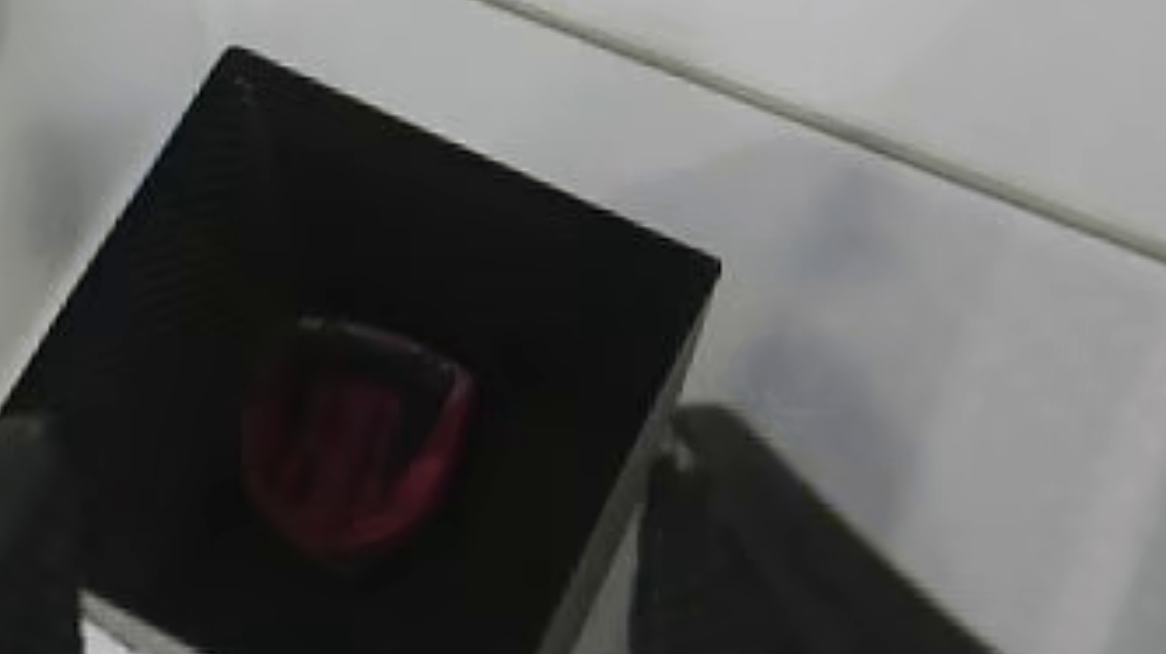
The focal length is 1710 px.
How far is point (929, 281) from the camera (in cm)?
31.6
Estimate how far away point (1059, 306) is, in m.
0.31
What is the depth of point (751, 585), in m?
0.09
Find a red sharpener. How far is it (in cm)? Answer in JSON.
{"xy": [355, 435], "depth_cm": 29.8}
